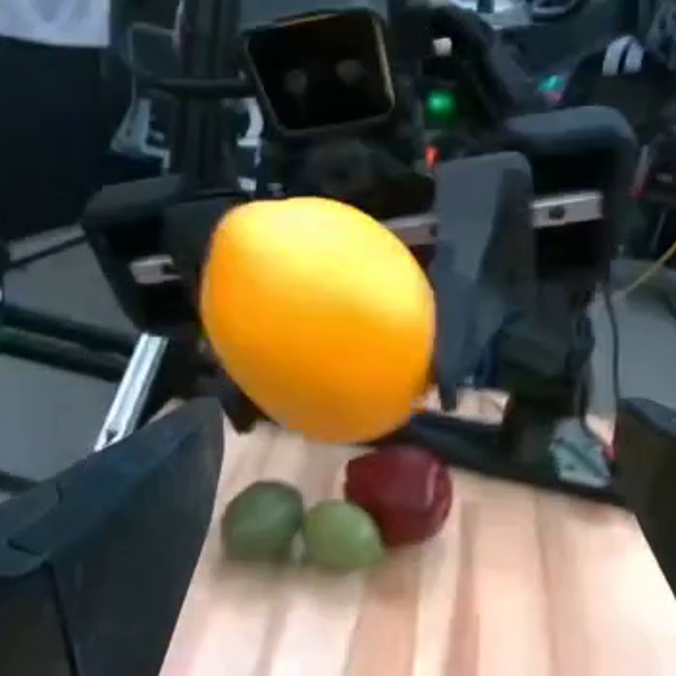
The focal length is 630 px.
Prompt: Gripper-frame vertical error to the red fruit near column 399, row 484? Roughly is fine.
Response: The gripper should go 9 inches down.

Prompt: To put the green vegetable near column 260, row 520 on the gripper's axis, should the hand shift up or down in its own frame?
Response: Move down.

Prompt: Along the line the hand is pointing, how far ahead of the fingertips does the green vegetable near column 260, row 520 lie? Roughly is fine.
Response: Still 10 inches.

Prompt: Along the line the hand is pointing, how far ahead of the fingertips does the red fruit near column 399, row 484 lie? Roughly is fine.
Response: Still 12 inches.

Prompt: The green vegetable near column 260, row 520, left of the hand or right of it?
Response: Confirmed: left.

